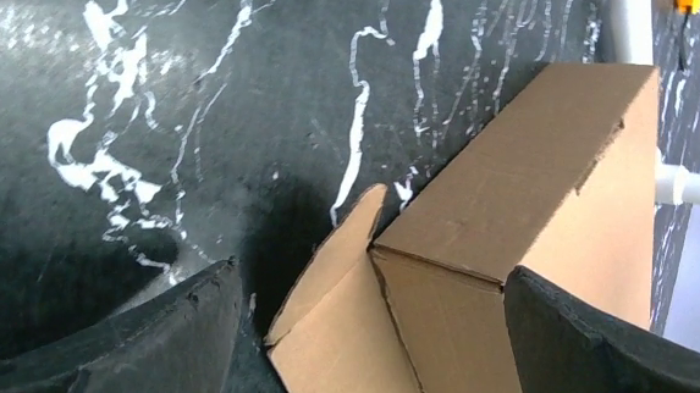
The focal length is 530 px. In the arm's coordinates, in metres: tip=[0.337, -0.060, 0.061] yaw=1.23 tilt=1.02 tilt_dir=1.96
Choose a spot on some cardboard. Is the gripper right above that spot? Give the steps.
Cardboard: at (390, 344)
Going straight down, the gripper lands at: (265, 238)
Gap right in the picture ≈ 0.066 m
Gap up in the picture ≈ -0.068 m
Picture right, in the arm's axes = (cos(yaw), sin(yaw)) = (cos(1.23), sin(1.23)) = (0.334, 0.942)
Picture up, in the arm's axes = (-sin(yaw), cos(yaw)) = (-0.942, 0.334)
Move = gap right × picture right + gap up × picture up = 0.066 × (0.334, 0.942) + (-0.068) × (-0.942, 0.334) = (0.086, 0.039) m
Target = tip + move = (0.337, -0.060) + (0.086, 0.039) = (0.423, -0.021) m
Distance to move = √(0.086² + 0.039²) = 0.094 m
Lined up (within 0.02 m)? 0.094 ≥ 0.02, so no
